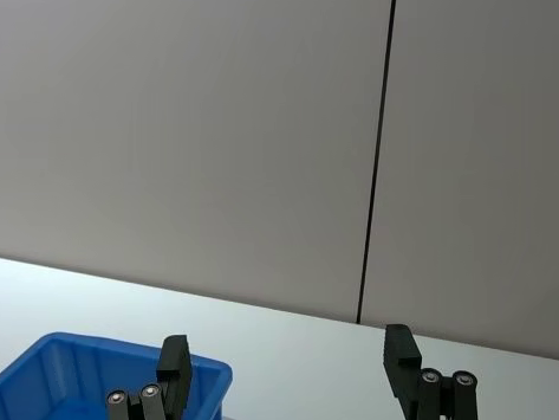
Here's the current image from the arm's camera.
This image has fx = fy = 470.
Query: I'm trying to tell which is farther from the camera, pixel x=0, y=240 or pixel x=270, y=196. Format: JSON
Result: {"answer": "pixel x=0, y=240"}
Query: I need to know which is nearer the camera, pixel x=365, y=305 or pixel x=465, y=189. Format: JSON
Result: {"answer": "pixel x=465, y=189"}
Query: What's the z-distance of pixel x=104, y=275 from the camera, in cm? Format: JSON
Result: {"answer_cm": 65.6}
